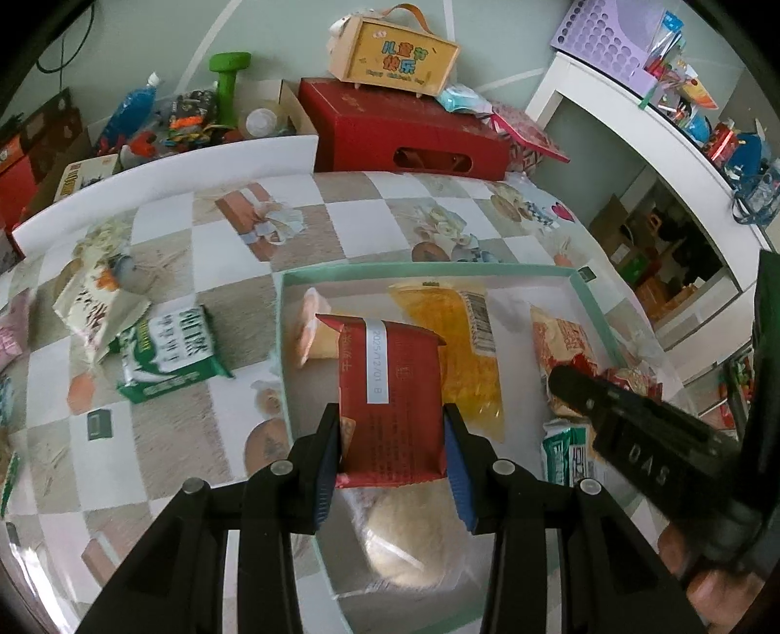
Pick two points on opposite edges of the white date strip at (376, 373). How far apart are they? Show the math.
Real size ≈ 3.4 cm
Endpoints: (375, 319), (378, 404)
Apparent size = sqrt((378 - 375)^2 + (404 - 319)^2) = 85 px
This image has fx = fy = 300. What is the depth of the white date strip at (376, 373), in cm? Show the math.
Distance from the camera = focal length * real size / apparent size = 300 * 3.4 / 85 = 12.0 cm
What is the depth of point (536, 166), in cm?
58.0
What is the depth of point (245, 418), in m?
0.160
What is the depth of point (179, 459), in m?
0.133
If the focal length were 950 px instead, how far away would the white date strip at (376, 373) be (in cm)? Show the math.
Distance from the camera = focal length * real size / apparent size = 950 * 3.4 / 85 = 38.0 cm
